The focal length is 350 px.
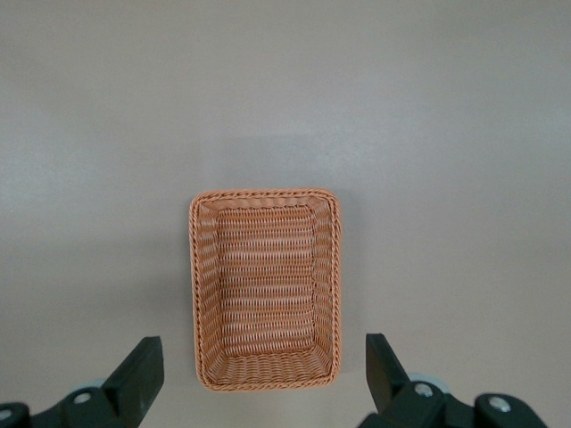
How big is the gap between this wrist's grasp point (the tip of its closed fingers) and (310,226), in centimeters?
45.8

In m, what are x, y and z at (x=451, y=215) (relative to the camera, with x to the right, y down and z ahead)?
(0.299, 0.000, 0.627)

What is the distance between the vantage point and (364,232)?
2.053 ft

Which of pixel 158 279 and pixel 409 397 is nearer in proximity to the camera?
pixel 409 397

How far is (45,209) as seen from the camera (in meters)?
0.603

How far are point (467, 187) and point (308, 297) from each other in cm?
35.1

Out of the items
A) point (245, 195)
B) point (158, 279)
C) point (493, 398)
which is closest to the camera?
point (493, 398)

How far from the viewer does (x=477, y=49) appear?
59.8cm

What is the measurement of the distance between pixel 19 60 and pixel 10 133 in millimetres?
123

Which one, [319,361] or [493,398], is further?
[319,361]

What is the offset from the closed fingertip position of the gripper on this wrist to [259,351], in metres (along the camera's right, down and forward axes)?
(-0.043, 0.195, 0.478)

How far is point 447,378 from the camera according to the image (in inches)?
25.96

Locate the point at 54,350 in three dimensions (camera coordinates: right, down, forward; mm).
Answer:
(-428, 249, 628)

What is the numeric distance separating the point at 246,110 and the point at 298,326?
0.401 m

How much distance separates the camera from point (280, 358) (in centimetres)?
63.5

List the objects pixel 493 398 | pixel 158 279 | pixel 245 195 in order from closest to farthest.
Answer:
pixel 493 398, pixel 245 195, pixel 158 279

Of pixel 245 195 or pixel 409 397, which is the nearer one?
pixel 409 397

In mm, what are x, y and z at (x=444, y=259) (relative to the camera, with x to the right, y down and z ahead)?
(290, 81, 635)

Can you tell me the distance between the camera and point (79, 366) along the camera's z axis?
631mm

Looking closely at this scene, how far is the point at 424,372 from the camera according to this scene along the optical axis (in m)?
0.656

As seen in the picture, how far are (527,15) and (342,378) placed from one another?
730 mm

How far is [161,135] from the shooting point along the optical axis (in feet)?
1.956

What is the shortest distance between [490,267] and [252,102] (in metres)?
0.530

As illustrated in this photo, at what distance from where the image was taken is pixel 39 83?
1.905 ft

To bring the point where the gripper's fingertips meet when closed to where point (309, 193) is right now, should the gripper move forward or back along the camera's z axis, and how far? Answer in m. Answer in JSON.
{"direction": "forward", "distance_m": 0.400}

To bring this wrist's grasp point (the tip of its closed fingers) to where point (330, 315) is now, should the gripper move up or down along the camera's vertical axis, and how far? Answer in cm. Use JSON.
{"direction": "down", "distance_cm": 11.2}

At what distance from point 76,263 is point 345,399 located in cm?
55.9
